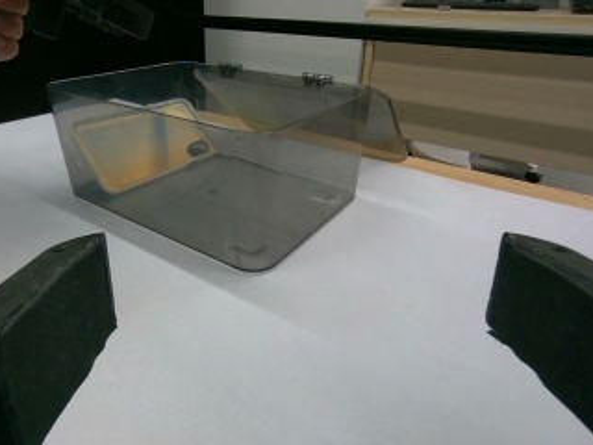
**what is distance between the box located at (225, 158) and the spot at pixel (417, 343)**
I'd say 15 cm.

**which of the spot at pixel (160, 195) and the spot at pixel (460, 62) does the camera see from farther away**
The spot at pixel (460, 62) is deeper.

